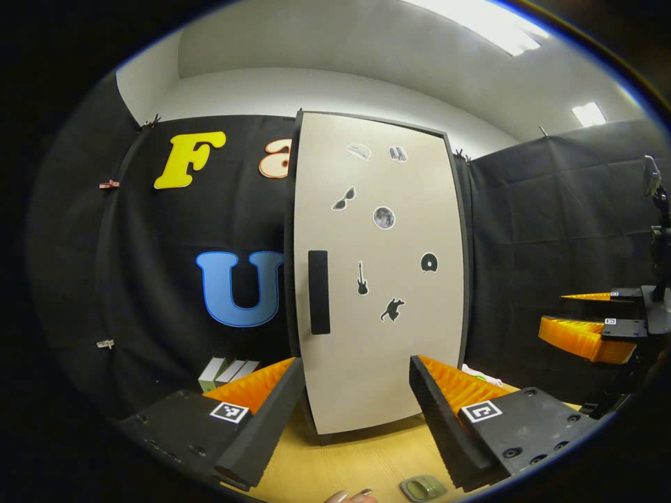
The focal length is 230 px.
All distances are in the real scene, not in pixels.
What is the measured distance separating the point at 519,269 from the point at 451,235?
34.86 inches

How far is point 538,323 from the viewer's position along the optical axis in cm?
74.6

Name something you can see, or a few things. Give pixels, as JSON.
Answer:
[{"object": "table", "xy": [357, 461]}]

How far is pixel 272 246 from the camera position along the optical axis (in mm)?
844

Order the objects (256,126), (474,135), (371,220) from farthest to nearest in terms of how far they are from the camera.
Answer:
(474,135), (256,126), (371,220)

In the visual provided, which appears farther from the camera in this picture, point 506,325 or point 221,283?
point 506,325

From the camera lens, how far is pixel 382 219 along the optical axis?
40.8 cm

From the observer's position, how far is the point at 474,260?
3.990 feet

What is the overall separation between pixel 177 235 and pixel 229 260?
0.245m

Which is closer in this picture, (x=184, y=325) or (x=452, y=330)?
(x=452, y=330)

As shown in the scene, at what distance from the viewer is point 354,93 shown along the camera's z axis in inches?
41.75

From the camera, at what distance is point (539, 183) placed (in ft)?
2.478

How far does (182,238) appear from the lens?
2.322 feet

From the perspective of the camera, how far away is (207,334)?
705 millimetres

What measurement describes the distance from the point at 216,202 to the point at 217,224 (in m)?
0.102

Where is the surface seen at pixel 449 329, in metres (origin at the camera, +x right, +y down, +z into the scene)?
(0.245, 0.193, 0.413)

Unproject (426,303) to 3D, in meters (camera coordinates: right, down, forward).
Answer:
(0.178, 0.118, 0.406)

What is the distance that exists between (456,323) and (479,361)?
107.1 centimetres
